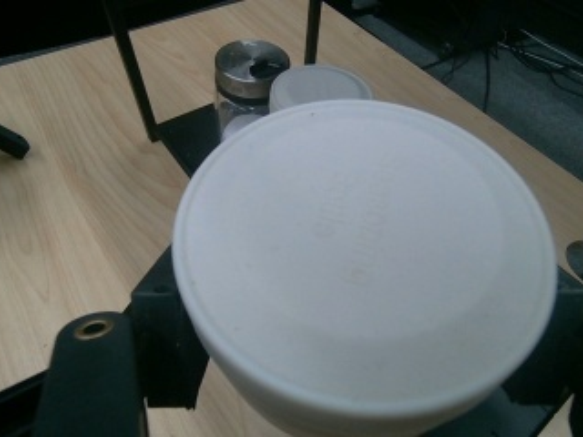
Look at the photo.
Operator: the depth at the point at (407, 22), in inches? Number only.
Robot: 73.7
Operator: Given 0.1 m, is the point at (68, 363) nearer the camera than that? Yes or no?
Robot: yes
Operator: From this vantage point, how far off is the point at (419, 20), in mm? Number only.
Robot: 1806
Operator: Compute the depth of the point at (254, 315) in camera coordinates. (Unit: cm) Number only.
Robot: 6.4
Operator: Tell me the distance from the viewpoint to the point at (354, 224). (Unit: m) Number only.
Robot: 0.074
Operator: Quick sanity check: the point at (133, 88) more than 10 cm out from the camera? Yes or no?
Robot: yes
